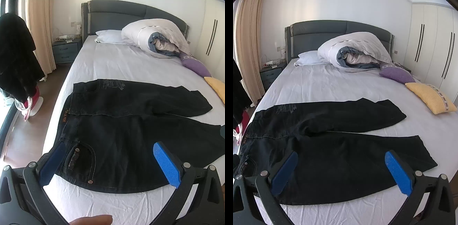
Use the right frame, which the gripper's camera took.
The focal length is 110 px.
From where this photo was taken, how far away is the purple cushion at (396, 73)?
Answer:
90.0 centimetres.
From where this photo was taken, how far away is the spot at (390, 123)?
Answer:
46.2 centimetres.
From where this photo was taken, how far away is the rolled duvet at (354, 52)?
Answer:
90.5 centimetres.
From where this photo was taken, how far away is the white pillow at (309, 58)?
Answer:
126.7 centimetres.
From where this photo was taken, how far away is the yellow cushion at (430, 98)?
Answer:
60.2 centimetres.
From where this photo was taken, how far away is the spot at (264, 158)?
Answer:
25.2 centimetres.
